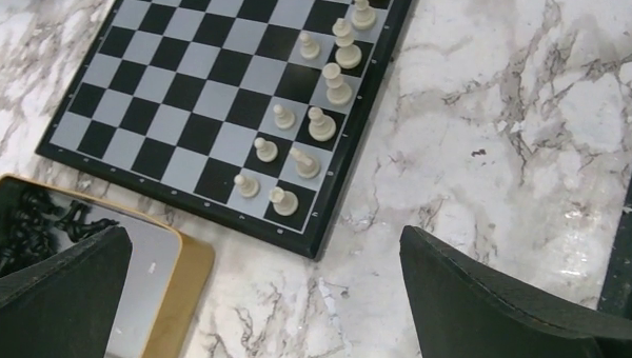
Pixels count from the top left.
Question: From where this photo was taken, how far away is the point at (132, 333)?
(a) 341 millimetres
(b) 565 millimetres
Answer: (a) 341 millimetres

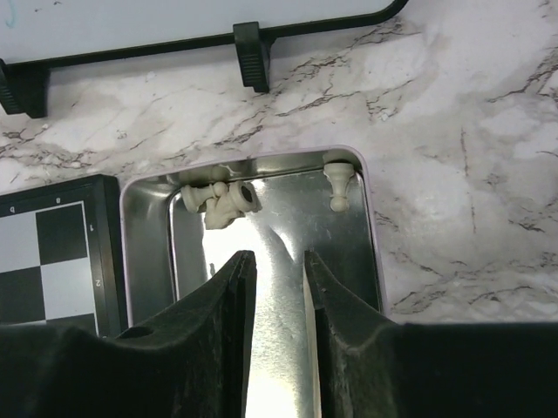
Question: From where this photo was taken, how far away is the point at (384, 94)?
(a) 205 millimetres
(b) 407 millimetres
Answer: (a) 205 millimetres

